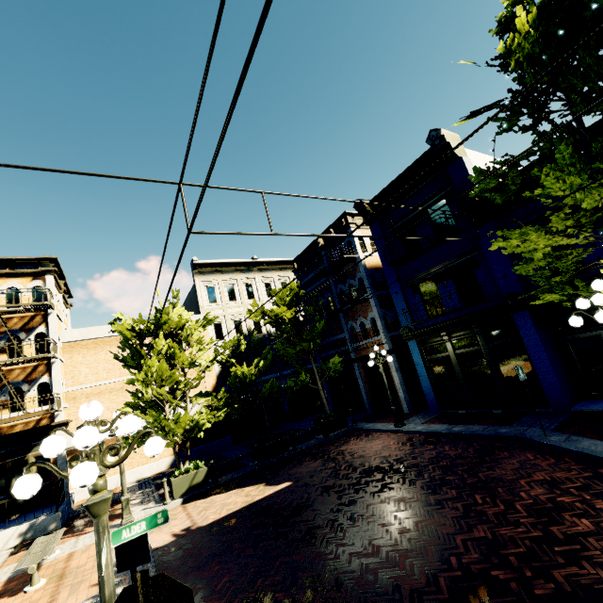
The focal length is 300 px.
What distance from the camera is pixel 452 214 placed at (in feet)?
40.7

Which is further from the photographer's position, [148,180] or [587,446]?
[587,446]

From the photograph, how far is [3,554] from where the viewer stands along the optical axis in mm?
10320

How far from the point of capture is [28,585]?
24.7 ft

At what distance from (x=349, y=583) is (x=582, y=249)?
27.0 ft

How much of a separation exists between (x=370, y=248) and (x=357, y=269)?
1.73 meters

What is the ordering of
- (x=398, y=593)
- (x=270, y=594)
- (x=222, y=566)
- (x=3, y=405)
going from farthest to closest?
(x=3, y=405)
(x=222, y=566)
(x=270, y=594)
(x=398, y=593)

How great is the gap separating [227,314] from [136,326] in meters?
10.8

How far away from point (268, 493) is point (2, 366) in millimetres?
13557

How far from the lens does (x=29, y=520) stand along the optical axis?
454 inches

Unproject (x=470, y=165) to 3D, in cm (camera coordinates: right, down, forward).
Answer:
(685, -552, 1222)

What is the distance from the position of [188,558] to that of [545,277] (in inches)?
450

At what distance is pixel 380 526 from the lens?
6484 mm

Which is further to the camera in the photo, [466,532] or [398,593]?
[466,532]

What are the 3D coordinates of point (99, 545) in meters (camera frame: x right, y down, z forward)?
(-2.24, 2.70, 3.35)

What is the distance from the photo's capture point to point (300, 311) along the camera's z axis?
51.2ft

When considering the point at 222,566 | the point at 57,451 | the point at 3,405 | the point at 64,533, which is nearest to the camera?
the point at 57,451

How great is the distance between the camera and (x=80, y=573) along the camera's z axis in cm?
762

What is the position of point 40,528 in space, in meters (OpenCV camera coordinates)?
(-9.90, 8.61, 11.46)

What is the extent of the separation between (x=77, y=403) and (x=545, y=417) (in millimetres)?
21806

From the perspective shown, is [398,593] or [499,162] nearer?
[398,593]

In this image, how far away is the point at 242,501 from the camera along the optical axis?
988 centimetres

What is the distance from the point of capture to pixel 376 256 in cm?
1878
